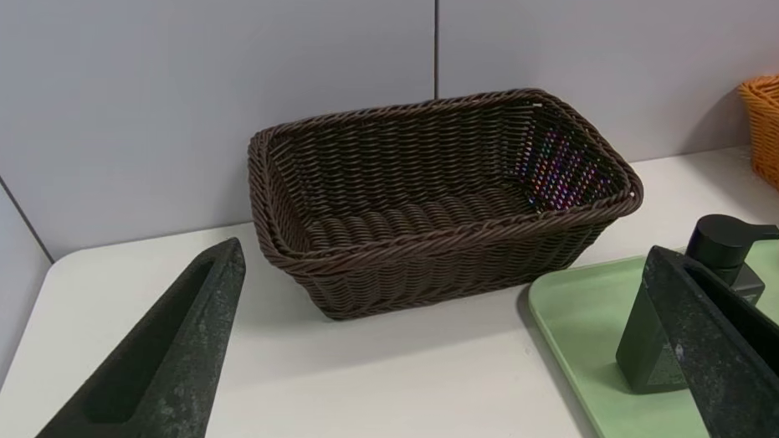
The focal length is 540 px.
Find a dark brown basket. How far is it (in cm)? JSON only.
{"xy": [433, 199], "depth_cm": 56.3}
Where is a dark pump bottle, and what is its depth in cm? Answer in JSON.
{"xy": [723, 235], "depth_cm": 30.6}
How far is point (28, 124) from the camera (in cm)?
44.9
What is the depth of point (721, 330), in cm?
9.5
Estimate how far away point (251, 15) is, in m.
0.432
